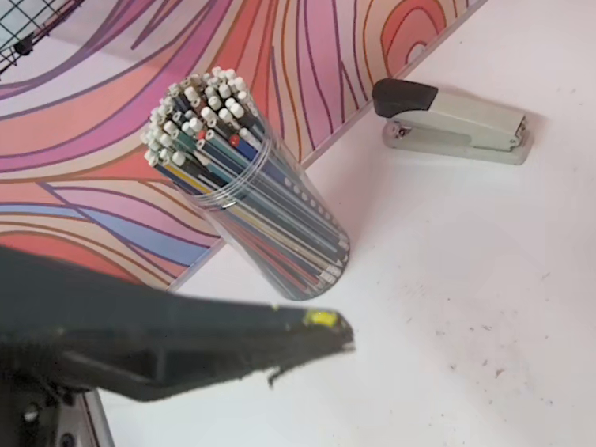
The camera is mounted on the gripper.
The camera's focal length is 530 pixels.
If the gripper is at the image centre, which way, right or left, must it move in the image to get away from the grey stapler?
Left
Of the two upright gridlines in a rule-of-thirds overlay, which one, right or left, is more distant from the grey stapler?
Left
